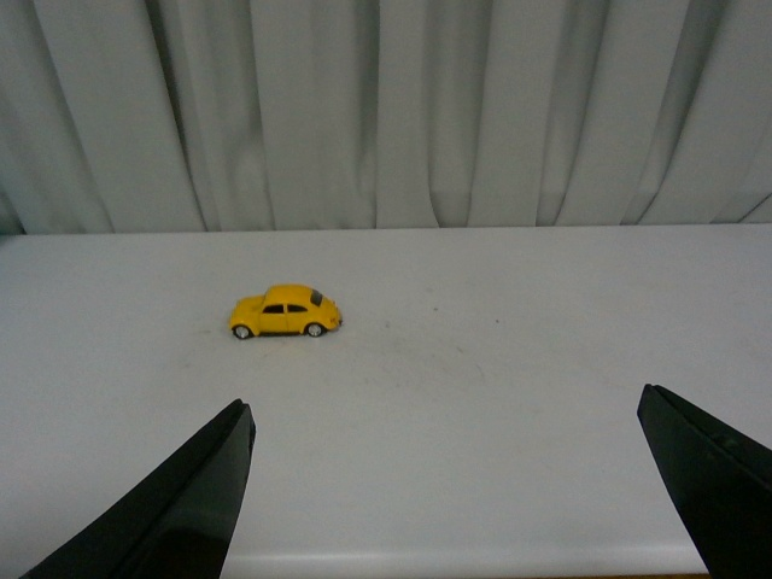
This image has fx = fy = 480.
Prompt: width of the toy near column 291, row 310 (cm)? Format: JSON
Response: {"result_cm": 5.2}

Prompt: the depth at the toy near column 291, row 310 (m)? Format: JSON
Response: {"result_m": 0.489}

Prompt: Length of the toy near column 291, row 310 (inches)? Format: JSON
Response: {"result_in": 4.3}

